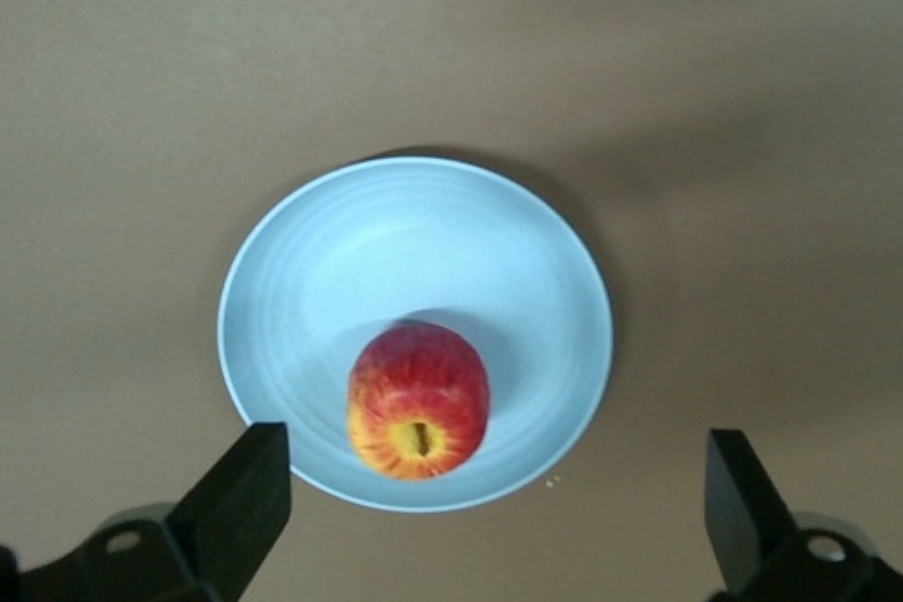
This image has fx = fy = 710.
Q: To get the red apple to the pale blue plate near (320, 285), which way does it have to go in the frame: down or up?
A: Up.
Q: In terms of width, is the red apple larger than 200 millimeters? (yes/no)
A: No.
